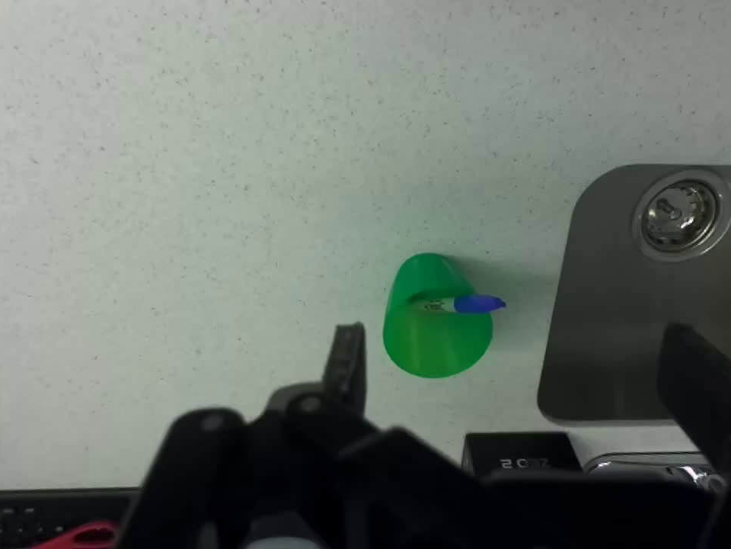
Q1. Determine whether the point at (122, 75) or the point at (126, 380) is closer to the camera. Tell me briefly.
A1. It looks like the point at (122, 75) is nearer.

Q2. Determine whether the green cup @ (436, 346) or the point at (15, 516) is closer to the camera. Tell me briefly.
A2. It looks like the green cup @ (436, 346) is nearer.

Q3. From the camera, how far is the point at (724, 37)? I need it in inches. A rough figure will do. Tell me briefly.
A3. Depth: 15 inches.

